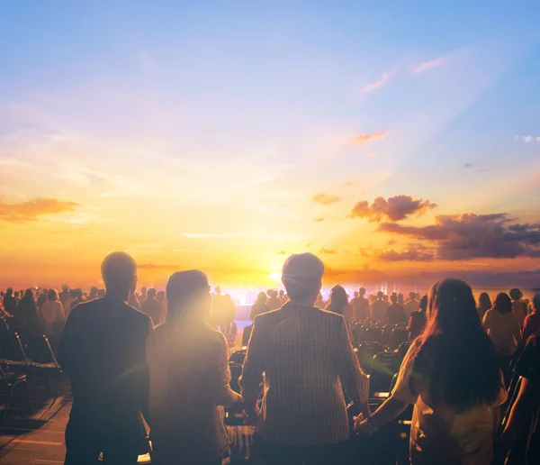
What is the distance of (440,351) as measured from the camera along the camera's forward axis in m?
2.38

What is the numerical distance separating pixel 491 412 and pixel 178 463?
5.37 ft

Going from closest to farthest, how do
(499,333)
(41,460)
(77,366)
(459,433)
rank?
(459,433) < (77,366) < (41,460) < (499,333)

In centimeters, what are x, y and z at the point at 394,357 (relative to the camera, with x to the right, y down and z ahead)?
(143, 143, 556)

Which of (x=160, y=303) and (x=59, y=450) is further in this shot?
(x=160, y=303)

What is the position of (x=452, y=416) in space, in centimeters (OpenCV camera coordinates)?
(89, 90, 237)

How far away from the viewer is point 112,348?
2781mm

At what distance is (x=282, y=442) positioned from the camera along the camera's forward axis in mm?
2412

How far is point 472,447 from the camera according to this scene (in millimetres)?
2379

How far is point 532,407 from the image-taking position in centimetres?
271

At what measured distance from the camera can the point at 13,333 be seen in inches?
298

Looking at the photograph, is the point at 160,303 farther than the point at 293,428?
Yes

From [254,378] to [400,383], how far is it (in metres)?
0.78

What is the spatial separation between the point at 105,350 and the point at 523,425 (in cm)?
240

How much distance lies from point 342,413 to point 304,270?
2.47 ft

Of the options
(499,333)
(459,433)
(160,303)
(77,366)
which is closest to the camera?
(459,433)

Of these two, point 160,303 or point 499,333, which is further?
point 160,303

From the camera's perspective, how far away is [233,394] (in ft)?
8.71

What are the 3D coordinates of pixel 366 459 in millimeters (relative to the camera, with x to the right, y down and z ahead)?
(627, 1468, 3135)

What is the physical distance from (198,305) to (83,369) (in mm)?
805

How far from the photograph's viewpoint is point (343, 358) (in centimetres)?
251

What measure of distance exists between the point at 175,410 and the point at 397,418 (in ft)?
7.39

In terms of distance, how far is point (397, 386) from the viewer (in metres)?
2.60
